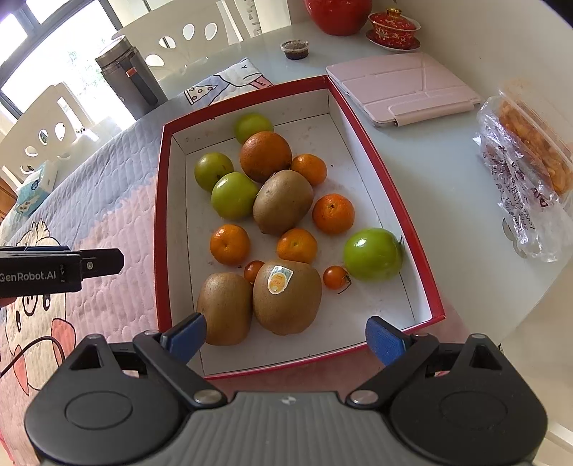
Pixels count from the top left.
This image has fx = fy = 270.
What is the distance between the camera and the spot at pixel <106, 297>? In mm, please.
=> 290mm
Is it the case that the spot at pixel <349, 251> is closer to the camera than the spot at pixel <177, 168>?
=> yes
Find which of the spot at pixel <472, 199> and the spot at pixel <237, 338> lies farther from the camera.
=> the spot at pixel <472, 199>
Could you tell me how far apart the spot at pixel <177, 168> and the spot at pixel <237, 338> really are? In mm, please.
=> 225mm
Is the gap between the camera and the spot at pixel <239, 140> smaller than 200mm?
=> no
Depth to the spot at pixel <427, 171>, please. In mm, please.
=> 304mm
